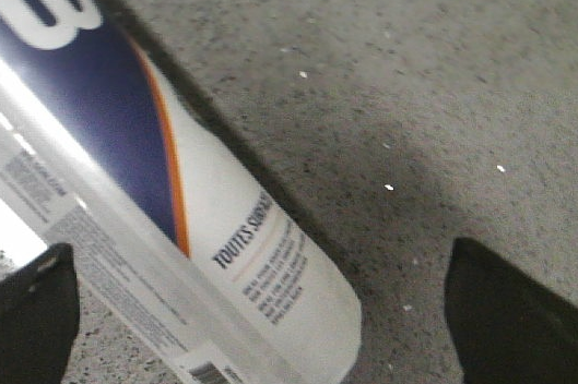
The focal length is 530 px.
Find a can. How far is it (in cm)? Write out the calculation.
Position in the image: (54, 106)
Edge pixels: (32, 231), (181, 103)
Span in pixels = √((181 - 32)² + (231 - 103)²) = 196 px
True span ≈ 6.5 cm
Depth = focal length · true span / span in pixels = 530 · 6.5 / 196 = 17.6 cm
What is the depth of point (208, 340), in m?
0.184
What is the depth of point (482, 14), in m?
0.292
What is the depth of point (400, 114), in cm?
27.9
